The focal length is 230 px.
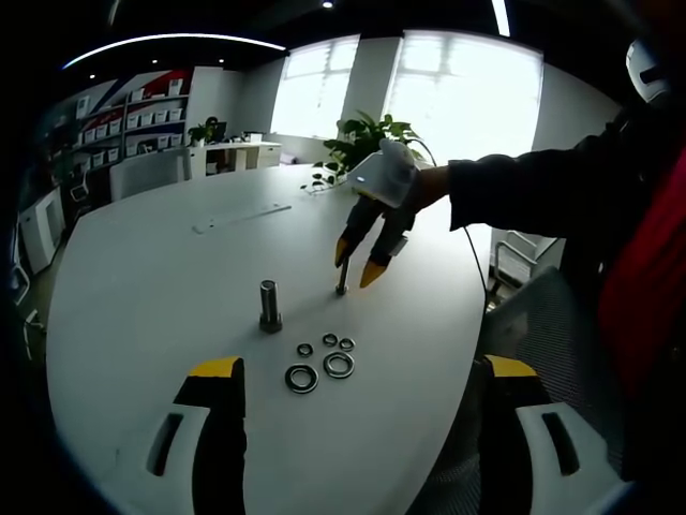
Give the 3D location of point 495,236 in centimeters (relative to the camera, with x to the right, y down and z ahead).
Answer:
(148.7, -26.8, 204.8)

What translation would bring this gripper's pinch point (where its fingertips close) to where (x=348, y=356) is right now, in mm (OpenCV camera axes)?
(-10, 56, 142)

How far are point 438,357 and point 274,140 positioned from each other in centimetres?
427.2

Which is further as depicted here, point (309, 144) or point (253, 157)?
point (309, 144)

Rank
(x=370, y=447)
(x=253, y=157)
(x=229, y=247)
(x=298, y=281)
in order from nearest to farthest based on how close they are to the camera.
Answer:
1. (x=370, y=447)
2. (x=298, y=281)
3. (x=229, y=247)
4. (x=253, y=157)

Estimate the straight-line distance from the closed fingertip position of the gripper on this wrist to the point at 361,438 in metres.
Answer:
0.13

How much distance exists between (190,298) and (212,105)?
16.864 feet

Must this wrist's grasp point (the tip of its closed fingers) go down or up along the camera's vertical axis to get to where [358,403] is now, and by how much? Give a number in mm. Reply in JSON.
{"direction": "down", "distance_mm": 92}

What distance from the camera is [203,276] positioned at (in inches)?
12.59

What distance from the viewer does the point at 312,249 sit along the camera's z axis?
0.47m

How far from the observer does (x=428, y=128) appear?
2.20m

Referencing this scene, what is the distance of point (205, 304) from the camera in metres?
0.27

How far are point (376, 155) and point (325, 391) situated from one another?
27.5cm

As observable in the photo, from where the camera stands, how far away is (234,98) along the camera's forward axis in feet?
11.38

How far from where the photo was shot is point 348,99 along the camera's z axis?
98.20 inches

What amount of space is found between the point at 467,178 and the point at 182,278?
1.554ft

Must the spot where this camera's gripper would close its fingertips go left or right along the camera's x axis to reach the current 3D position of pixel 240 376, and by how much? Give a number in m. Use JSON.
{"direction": "left", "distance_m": 0.055}

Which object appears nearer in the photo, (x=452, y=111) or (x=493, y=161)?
(x=493, y=161)

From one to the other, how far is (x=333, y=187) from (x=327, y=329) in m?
0.81

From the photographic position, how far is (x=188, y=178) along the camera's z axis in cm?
78.7

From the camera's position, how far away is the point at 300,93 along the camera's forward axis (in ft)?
9.77

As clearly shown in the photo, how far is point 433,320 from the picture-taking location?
346 millimetres

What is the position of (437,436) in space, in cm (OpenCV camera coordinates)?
(9.0, 18.8, 17.9)

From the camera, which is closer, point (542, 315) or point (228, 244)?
point (542, 315)

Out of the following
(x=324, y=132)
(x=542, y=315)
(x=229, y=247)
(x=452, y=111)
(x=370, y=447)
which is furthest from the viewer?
(x=324, y=132)

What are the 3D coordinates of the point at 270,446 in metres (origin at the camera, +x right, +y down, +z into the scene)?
(-0.077, 0.169, 0.146)

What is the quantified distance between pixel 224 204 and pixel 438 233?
0.70 m
